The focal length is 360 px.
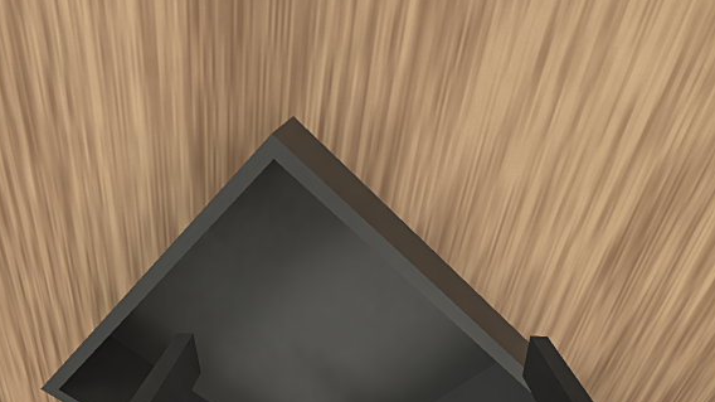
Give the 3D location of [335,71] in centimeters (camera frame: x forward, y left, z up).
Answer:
(11.8, 0.7, 4.2)

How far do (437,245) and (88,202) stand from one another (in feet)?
0.44

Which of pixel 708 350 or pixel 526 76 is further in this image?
pixel 708 350

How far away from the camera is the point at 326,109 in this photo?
122 millimetres

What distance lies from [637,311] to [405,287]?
9.6 cm

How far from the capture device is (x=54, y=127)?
12.6cm

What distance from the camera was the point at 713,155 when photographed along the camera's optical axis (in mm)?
126

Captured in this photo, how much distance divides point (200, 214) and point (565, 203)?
0.12 meters

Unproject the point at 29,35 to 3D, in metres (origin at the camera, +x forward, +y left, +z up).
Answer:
(0.115, 0.107, 0.054)

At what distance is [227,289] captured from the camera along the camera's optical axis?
5.76 inches

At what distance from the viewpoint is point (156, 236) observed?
0.14 metres

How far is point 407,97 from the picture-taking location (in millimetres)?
121

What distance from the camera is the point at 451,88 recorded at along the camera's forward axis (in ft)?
0.39

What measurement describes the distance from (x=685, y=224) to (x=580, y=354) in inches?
2.62

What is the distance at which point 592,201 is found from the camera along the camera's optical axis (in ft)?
0.43
